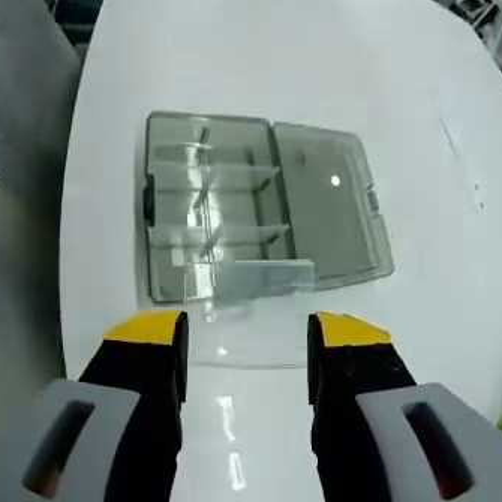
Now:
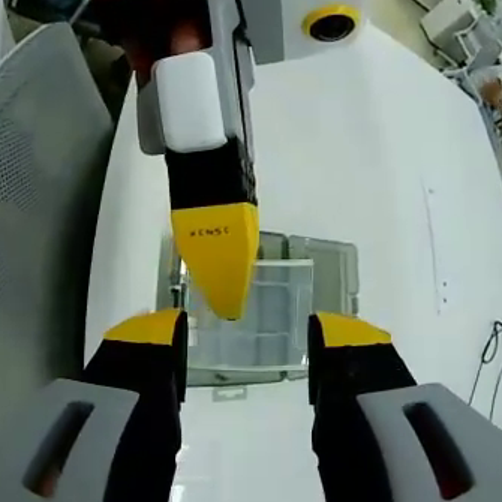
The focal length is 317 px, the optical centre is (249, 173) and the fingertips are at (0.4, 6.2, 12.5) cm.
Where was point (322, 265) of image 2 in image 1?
[324, 159]
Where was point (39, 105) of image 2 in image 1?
[2, 32]
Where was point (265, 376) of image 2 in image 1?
[274, 292]
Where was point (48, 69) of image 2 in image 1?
out of view
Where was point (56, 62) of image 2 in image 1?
out of view
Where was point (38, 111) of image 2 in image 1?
[0, 38]
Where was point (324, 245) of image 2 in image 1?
[320, 136]
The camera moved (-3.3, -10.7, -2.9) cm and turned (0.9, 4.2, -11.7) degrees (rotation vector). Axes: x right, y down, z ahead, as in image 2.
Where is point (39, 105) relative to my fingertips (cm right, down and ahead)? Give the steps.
Match in image 1: (2, 32)
Lens distortion: too large to triangulate
Depth ≈ 20.8 cm
Right of the camera ≈ -16.6 cm
Down from the camera ≈ -5.4 cm
From the fingertips = (right, down, depth) - fingertips = (-16.6, -5.4, 20.8) - (0.4, 6.2, 12.5) = (-17.0, -11.6, 8.3) cm
Between the fingers? no
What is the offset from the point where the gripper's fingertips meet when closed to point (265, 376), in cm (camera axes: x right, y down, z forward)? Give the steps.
Match in image 1: (274, 292)
Lens distortion: too large to triangulate
Depth ≈ 26.9 cm
Right of the camera ≈ 1.7 cm
Down from the camera ≈ 20.3 cm
From the fingertips = (right, down, depth) - fingertips = (1.7, 20.3, 26.9) - (0.4, 6.2, 12.5) = (1.3, 14.1, 14.4) cm
Between the fingers? no
